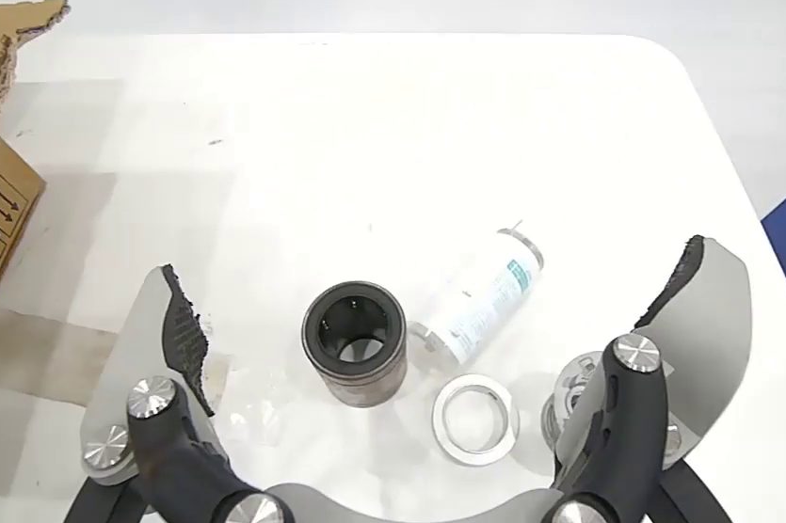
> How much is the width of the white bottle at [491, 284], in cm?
Close to 4.0cm.
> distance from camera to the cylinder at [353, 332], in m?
I'd estimate 0.265m.
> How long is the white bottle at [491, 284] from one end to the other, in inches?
I'd guess 4.1in.
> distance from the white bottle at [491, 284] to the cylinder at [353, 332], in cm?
Roughly 8.6cm.
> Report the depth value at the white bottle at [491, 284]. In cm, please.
About 27.2cm.
